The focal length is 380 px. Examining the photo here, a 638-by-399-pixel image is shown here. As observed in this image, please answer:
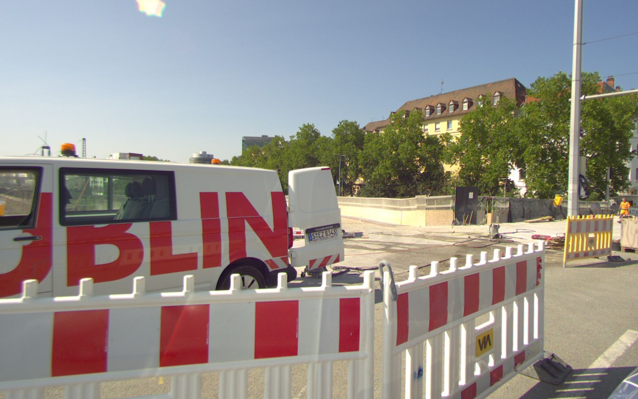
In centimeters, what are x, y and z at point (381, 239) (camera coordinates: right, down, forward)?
(235, 145, 1422)

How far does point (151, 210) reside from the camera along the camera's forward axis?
4.46 m

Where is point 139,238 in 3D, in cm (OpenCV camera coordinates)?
(-197, 41, 426)

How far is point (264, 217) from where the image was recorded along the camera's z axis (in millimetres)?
5275

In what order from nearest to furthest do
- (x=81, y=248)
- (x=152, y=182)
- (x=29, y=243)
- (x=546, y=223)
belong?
1. (x=29, y=243)
2. (x=81, y=248)
3. (x=152, y=182)
4. (x=546, y=223)

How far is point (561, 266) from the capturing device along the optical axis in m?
8.18

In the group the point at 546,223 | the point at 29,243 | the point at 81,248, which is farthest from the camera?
the point at 546,223

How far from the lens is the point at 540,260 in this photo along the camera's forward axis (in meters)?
8.89

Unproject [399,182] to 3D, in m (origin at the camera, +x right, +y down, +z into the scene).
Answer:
(13.17, -2.72, 62.00)

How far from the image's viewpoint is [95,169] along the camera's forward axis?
13.4 ft

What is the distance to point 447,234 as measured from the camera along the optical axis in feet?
50.0

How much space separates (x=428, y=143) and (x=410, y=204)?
4431cm

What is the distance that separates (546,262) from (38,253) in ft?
30.5

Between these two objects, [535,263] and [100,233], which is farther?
[535,263]

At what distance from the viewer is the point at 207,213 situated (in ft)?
15.7

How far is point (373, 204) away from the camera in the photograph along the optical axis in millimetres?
30014

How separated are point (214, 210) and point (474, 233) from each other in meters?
13.0

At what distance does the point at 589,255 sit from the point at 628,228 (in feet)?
11.2

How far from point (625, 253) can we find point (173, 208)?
1151 centimetres

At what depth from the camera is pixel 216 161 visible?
20.2ft

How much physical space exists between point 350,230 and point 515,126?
38.8 metres

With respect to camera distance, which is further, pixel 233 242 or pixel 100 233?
pixel 233 242

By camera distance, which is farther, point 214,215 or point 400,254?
point 400,254
